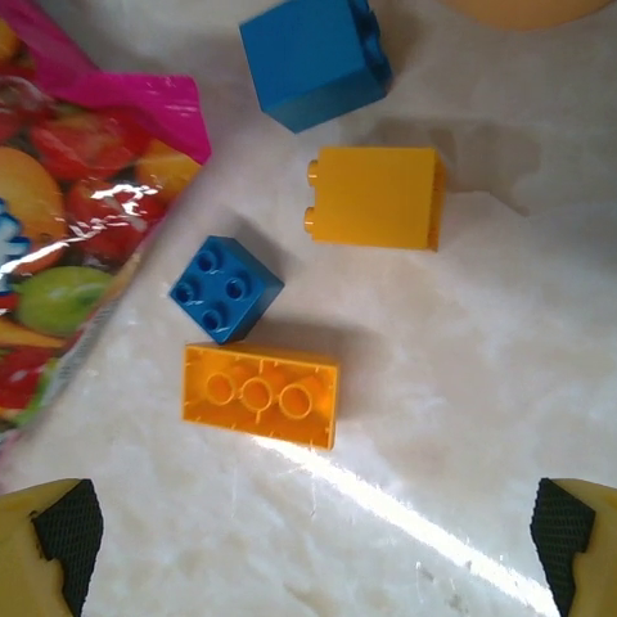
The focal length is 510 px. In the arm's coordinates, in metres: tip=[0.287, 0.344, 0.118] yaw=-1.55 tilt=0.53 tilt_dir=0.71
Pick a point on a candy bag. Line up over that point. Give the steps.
Candy bag: at (48, 163)
Where the gripper would land: (414, 392)
Offset right in the image ≈ -0.124 m
Offset up in the image ≈ 0.086 m
Image right, in the arm's axes = (cos(yaw), sin(yaw)) = (cos(-1.55), sin(-1.55)) = (0.021, -1.000)
Image up, in the arm's axes = (-sin(yaw), cos(yaw)) = (1.000, 0.021)
Move = offset right × image right + offset up × image up = -0.124 × (0.021, -1.000) + 0.086 × (1.000, 0.021) = (0.083, 0.126) m
New position = tip + move = (0.287, 0.344) + (0.083, 0.126) = (0.370, 0.470) m
Distance to move = √(0.083² + 0.126²) = 0.151 m
Lined up to begin with (within 0.02 m)? 0.151 ≥ 0.02, so no
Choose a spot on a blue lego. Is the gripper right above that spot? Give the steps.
Blue lego: at (319, 64)
Where the gripper would land: (414, 392)
Offset right in the image ≈ -0.025 m
Offset up in the image ≈ 0.113 m
Image right, in the arm's axes = (cos(yaw), sin(yaw)) = (cos(-1.55), sin(-1.55)) = (0.021, -1.000)
Image up, in the arm's axes = (-sin(yaw), cos(yaw)) = (1.000, 0.021)
Move = offset right × image right + offset up × image up = -0.025 × (0.021, -1.000) + 0.113 × (1.000, 0.021) = (0.112, 0.027) m
New position = tip + move = (0.287, 0.344) + (0.112, 0.027) = (0.399, 0.371) m
Distance to move = √(0.112² + 0.027²) = 0.115 m
Lined up (within 0.02 m)? 0.115 ≥ 0.02, so no
